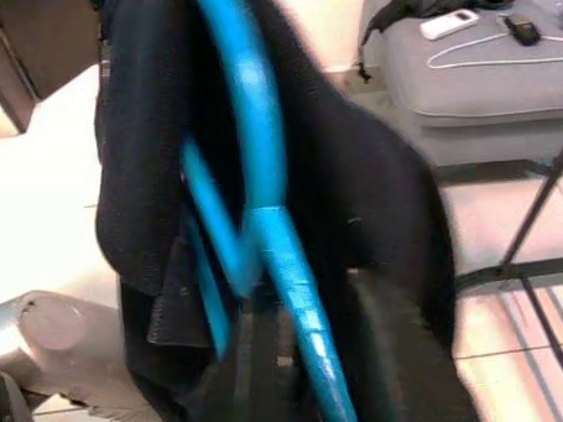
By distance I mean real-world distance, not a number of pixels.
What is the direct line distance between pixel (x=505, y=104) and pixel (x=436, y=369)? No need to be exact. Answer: 96cm
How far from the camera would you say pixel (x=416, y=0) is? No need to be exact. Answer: 112cm
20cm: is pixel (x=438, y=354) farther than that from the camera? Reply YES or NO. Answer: NO
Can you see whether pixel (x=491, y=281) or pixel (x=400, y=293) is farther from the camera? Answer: pixel (x=491, y=281)
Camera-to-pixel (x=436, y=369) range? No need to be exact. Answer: 7cm
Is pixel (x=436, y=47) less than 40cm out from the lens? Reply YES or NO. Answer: NO
